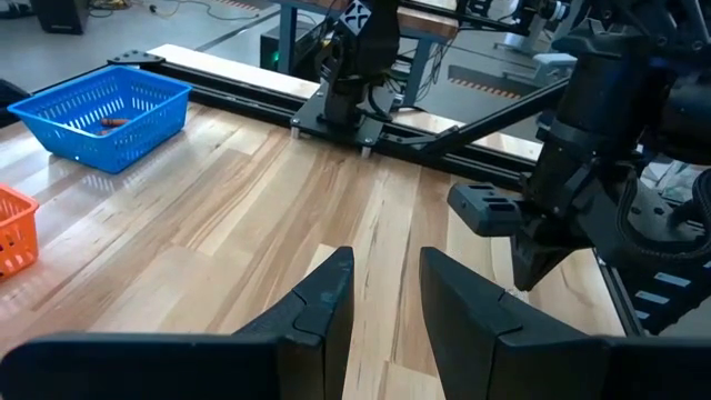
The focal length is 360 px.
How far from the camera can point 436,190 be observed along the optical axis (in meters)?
0.484

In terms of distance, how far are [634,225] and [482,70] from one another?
3.820m

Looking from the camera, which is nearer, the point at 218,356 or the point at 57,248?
the point at 218,356

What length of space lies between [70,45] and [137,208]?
3142mm

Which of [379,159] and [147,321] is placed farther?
[379,159]

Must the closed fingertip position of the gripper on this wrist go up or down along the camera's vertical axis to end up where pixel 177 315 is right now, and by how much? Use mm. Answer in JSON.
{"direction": "down", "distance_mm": 71}

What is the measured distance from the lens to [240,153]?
1.553 feet

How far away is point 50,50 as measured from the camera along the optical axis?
2.486 meters

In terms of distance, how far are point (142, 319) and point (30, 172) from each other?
24.1 cm

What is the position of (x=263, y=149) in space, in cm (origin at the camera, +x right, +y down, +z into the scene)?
(-12.8, -7.3, 48.9)

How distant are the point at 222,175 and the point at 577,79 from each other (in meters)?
0.368

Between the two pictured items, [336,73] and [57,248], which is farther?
[336,73]

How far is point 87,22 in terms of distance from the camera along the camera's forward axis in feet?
9.816

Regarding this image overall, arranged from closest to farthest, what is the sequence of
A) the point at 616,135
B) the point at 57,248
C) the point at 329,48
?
the point at 616,135 → the point at 57,248 → the point at 329,48

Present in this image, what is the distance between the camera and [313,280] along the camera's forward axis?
0.080 metres

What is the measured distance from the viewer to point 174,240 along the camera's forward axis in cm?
34.4

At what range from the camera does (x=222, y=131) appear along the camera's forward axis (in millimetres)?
506

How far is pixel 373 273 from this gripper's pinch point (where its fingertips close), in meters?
0.251

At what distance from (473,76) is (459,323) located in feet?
12.319

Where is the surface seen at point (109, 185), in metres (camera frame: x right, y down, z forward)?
(-0.270, -0.020, 0.387)

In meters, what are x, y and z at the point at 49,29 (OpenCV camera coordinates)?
(-2.377, -1.338, 2.748)

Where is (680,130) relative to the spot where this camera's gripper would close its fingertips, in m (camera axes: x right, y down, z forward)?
(0.177, -0.061, 0.097)

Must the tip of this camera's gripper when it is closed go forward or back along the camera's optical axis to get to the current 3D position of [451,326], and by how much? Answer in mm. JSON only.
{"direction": "back", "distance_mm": 31}

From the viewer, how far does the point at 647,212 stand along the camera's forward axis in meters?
0.227

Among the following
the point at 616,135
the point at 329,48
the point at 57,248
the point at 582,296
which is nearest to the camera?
the point at 616,135

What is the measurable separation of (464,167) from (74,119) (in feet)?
1.653

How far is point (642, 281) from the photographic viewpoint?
0.530 m
